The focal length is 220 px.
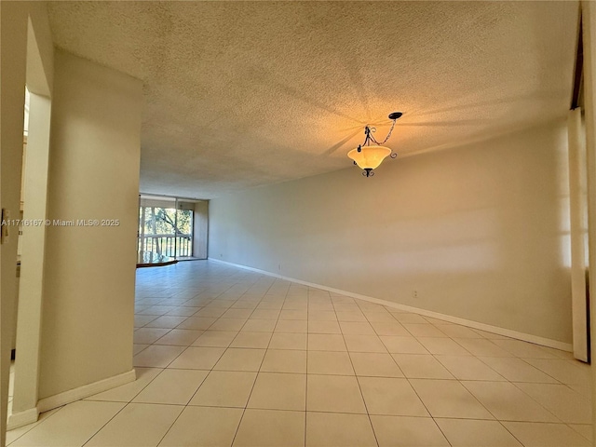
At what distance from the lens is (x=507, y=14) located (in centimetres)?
125

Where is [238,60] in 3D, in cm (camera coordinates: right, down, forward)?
(-43, -118, 158)

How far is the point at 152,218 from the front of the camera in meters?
8.33

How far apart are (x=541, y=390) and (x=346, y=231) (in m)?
3.00

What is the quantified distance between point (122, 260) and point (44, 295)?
429 millimetres

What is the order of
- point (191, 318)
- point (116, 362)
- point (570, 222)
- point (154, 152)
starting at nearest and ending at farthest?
1. point (116, 362)
2. point (570, 222)
3. point (191, 318)
4. point (154, 152)

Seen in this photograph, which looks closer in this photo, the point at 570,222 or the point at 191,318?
the point at 570,222

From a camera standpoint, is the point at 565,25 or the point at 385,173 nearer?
the point at 565,25

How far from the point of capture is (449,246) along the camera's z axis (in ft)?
10.2

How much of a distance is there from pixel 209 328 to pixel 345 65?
306 centimetres

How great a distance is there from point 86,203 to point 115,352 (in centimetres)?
112

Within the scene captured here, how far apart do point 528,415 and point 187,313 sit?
3598 millimetres

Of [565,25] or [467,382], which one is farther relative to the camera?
[467,382]

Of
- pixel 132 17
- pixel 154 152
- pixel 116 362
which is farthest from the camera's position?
pixel 154 152

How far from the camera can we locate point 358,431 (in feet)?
4.33

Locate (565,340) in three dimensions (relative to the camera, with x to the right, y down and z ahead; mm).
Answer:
(2796, 1220, 2289)

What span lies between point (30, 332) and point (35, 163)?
104 centimetres

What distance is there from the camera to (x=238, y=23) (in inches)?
51.5

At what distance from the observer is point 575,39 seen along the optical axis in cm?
143

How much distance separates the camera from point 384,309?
11.5 ft

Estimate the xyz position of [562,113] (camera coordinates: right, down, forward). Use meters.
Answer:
(2.73, -1.14, 2.27)

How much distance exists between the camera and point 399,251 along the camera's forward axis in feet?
11.8

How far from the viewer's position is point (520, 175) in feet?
8.55
